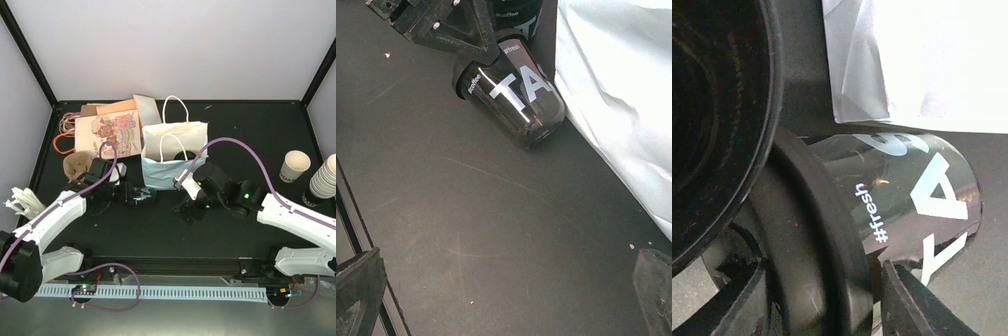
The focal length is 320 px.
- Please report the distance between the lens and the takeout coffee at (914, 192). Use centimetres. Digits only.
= 11.0
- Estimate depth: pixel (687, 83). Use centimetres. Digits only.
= 11.4
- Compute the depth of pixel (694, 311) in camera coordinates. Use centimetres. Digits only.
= 14.5
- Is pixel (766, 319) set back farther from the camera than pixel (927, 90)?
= No
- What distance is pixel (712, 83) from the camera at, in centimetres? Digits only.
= 9.1
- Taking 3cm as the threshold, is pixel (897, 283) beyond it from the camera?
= Yes
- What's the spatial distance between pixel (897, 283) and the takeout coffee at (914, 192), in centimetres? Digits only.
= 4.0
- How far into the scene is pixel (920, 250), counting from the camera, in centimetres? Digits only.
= 10.7
